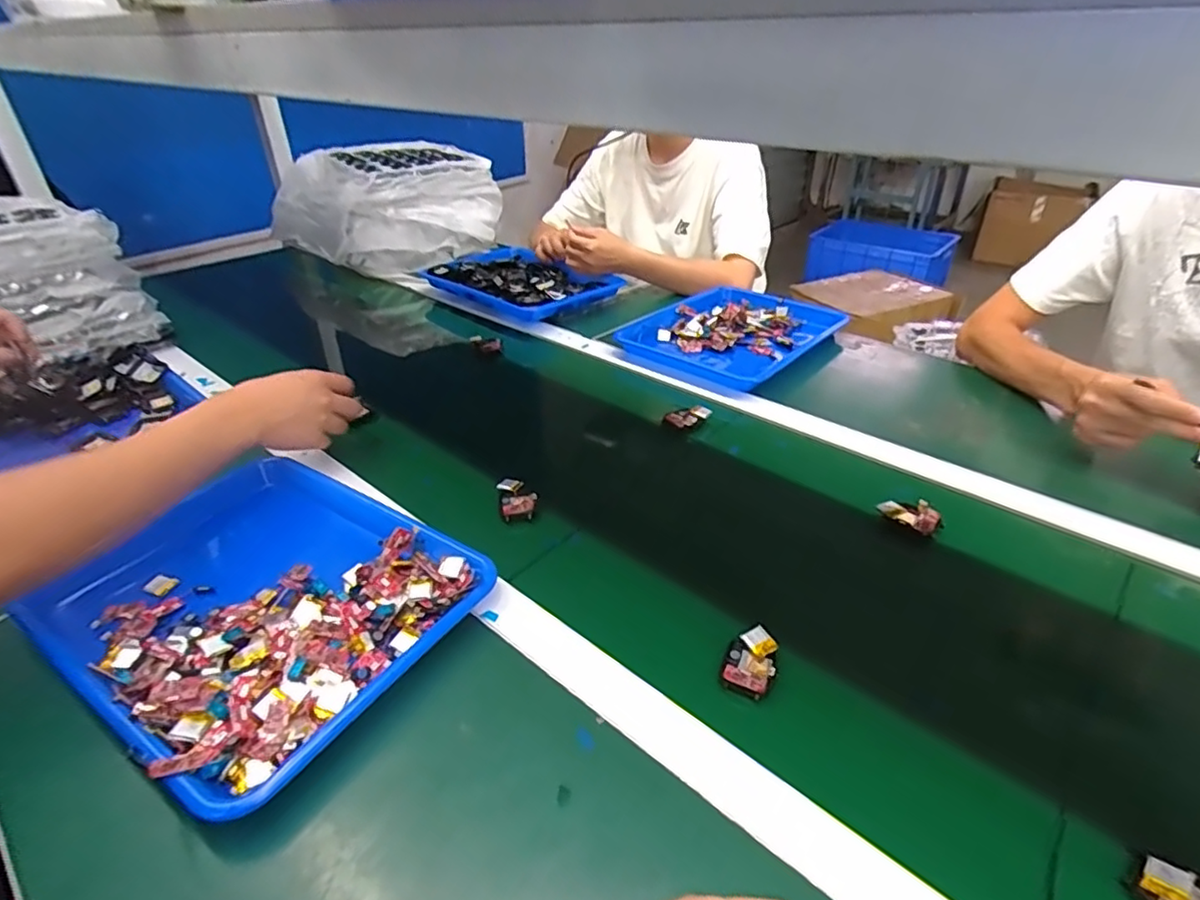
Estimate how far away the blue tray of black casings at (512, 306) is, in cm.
114.9
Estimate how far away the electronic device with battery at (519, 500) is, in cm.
64.1
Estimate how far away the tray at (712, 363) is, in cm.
98.1
